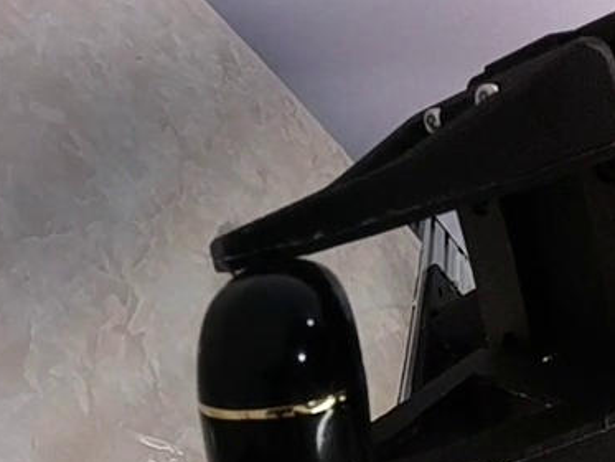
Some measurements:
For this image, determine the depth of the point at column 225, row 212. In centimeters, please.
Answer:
~40.9 centimeters
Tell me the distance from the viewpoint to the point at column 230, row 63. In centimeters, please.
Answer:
~54.1 centimeters
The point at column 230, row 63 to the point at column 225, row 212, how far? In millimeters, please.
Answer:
~198 millimeters
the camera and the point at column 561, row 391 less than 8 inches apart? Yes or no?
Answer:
yes
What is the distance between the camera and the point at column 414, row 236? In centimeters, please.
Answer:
~65.9 centimeters
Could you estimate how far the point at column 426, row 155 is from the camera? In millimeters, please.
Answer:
~95 millimeters
